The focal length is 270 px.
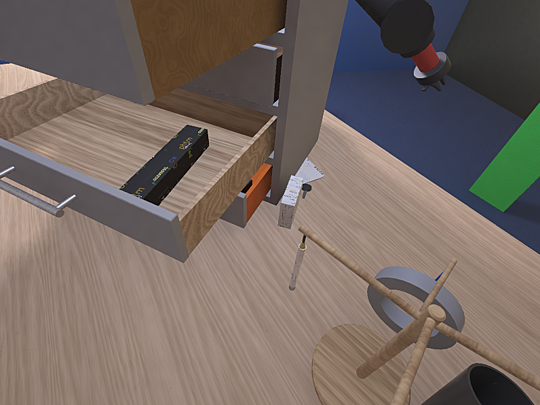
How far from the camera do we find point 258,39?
13.35 inches

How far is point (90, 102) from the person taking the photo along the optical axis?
0.633m

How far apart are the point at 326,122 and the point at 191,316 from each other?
0.713m

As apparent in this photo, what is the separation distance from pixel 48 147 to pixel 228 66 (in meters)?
0.374

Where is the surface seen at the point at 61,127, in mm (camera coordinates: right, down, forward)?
(-428, -155, 556)

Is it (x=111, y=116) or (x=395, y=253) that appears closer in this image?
(x=395, y=253)

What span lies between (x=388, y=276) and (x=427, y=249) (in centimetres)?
26.7

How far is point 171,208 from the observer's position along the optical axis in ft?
1.383

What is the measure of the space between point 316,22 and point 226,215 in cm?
36.6

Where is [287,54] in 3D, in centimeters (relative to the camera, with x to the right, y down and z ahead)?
(2.6, -21.4, 39.2)

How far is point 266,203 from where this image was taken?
2.035 feet

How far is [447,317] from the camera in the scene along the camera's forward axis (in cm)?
31.4

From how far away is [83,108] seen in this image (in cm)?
61.2

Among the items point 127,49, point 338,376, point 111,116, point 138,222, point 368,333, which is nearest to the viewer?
point 127,49

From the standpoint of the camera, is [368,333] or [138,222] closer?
[138,222]

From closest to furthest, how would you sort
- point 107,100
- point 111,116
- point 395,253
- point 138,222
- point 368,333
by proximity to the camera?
point 138,222
point 368,333
point 395,253
point 111,116
point 107,100

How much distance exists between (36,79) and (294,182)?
3.493 ft

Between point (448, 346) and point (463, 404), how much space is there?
7.1 centimetres

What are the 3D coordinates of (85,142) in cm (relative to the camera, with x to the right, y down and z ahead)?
(-35.8, -11.7, 52.6)

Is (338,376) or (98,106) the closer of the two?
(338,376)

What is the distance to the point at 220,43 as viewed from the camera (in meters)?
0.272

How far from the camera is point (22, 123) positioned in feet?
1.732

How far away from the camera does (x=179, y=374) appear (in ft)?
1.245
